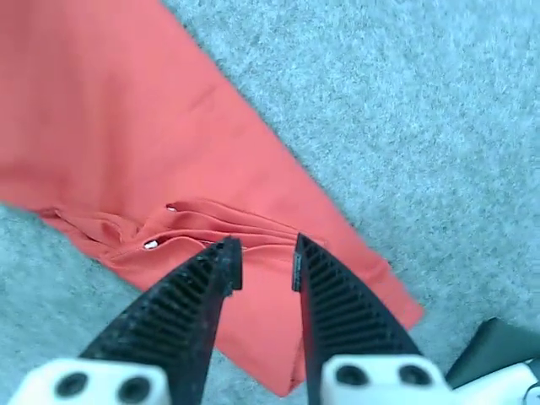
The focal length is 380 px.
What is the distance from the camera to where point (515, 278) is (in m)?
0.272

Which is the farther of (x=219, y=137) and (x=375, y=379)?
(x=219, y=137)

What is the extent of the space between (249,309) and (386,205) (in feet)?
0.369

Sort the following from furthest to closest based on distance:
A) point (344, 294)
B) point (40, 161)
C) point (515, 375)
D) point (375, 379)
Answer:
point (515, 375)
point (40, 161)
point (344, 294)
point (375, 379)

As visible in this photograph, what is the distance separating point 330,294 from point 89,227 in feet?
0.562

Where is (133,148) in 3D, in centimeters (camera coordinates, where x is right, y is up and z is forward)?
(-8.0, 3.0, 23.5)

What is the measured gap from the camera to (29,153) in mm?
220

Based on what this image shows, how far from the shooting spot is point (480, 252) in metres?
0.266

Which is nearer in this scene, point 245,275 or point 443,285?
point 245,275

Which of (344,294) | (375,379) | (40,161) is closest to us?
(375,379)

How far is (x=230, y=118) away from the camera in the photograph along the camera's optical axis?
233 mm

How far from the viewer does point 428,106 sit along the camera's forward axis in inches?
9.71

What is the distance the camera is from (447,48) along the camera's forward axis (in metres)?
0.242

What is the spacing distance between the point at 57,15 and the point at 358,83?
0.182 metres

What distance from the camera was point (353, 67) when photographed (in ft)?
0.785

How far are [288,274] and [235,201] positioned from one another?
0.180 ft

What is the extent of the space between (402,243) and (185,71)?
0.179m

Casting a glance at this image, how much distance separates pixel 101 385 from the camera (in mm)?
72

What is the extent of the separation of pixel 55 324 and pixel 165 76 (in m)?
0.174

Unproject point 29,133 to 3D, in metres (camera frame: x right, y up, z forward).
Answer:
(-0.133, 0.037, 0.219)

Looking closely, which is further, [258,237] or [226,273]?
[258,237]

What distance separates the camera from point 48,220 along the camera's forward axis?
22.8cm

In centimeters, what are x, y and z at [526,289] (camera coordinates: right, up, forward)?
(18.7, -6.6, 27.4)
